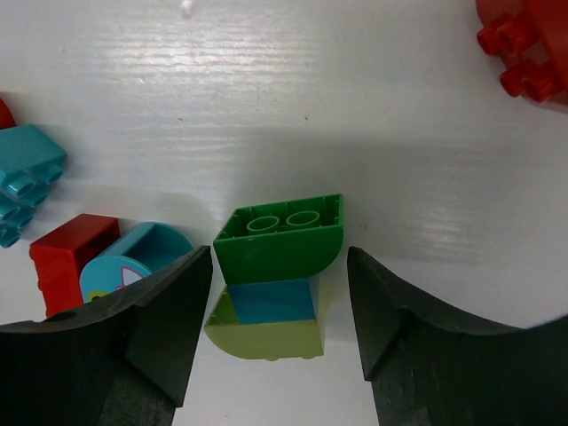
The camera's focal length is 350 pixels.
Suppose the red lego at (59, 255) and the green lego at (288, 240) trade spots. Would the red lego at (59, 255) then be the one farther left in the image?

no

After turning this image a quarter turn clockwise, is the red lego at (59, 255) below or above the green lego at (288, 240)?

above

